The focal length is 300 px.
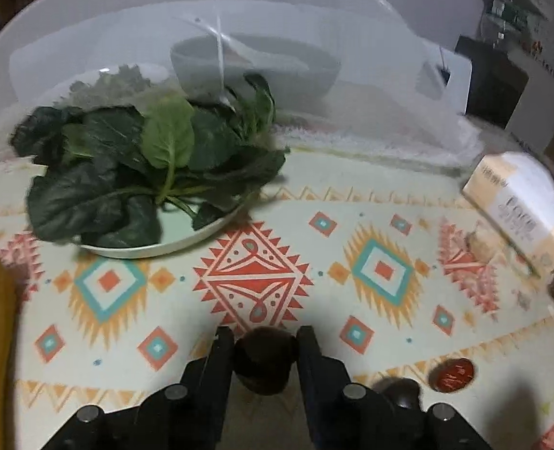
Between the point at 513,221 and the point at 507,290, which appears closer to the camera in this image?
the point at 507,290

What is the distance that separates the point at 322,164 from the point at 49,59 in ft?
1.20

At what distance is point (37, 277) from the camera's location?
0.502 ft

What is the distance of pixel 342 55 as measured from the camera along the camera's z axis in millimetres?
294

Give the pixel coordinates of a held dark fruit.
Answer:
(265, 360)

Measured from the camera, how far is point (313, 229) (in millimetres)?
217

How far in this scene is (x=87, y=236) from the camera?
15.4 cm

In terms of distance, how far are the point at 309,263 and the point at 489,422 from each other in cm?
17.0

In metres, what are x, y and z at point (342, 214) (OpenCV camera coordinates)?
(0.052, -0.009, 0.233)

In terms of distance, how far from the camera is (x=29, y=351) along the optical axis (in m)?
0.12

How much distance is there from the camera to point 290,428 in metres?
0.12

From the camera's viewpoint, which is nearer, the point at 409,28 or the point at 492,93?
the point at 409,28

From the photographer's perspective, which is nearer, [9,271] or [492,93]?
[9,271]

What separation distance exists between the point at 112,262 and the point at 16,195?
15.5 centimetres

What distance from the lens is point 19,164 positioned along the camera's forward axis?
0.765 ft

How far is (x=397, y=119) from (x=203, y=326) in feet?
0.92

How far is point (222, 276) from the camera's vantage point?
178 mm

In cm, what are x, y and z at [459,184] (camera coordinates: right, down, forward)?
(21.9, -5.5, 30.8)
